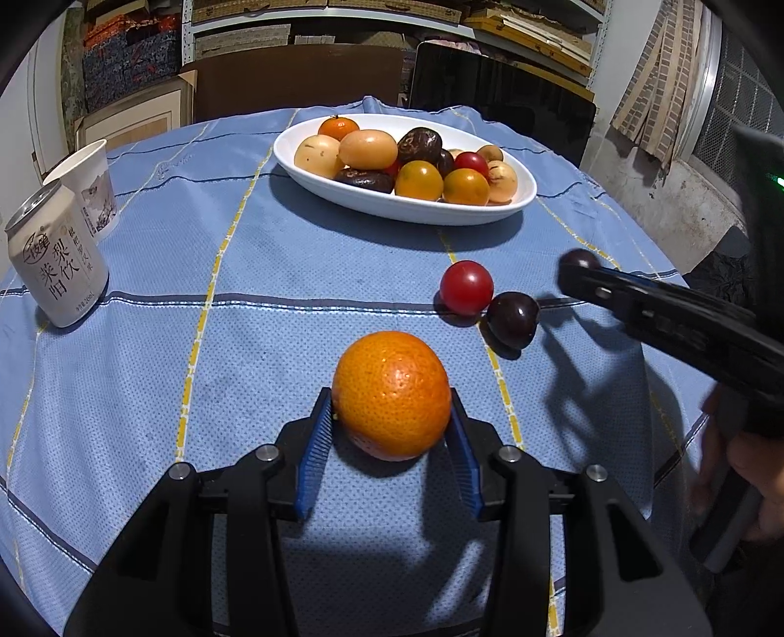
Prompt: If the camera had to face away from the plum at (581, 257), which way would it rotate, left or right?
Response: left

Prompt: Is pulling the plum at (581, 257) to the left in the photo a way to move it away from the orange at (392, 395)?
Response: no

